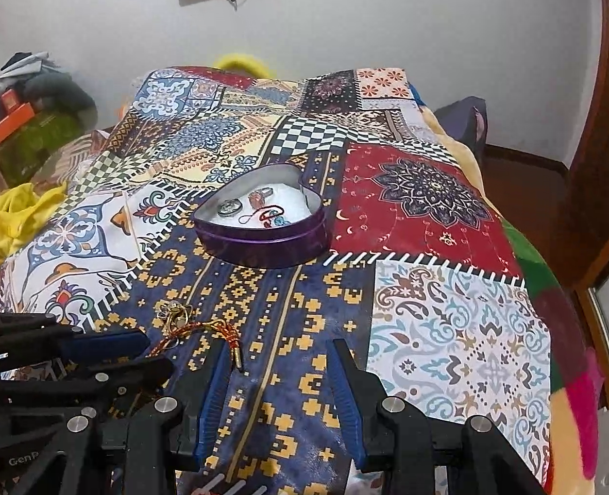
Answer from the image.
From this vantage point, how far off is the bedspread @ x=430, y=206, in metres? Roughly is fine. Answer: 0.24 metres
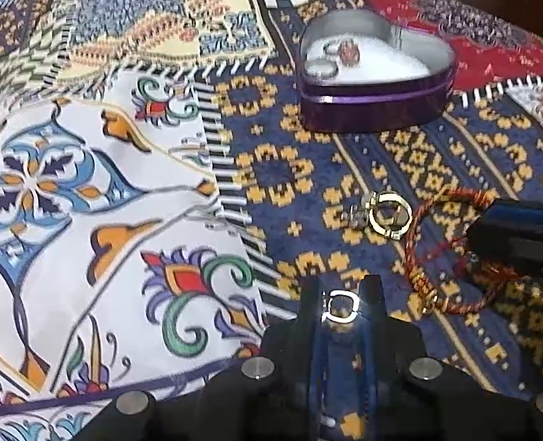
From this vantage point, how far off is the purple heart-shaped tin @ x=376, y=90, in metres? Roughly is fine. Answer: 0.20 metres
